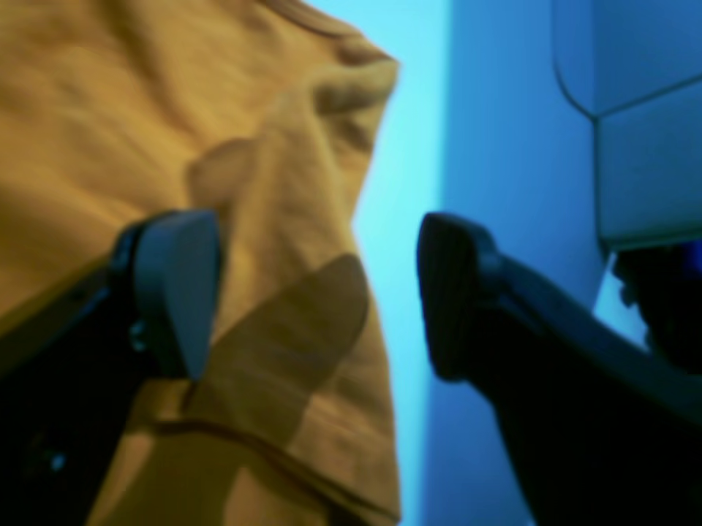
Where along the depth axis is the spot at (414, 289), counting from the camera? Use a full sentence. From the viewpoint of this photo, the spot at (414, 289) is 200mm away.
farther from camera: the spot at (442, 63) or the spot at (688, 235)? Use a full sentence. Between the spot at (442, 63) and the spot at (688, 235), the one lying at greater depth is the spot at (688, 235).
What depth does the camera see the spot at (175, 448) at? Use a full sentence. The spot at (175, 448) is at a depth of 121mm.
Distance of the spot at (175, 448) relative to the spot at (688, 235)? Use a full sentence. Measured point to point, the spot at (688, 235) and the spot at (175, 448) are 334mm apart.
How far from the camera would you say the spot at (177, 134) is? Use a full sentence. The range from the camera to the spot at (177, 134) is 134mm.
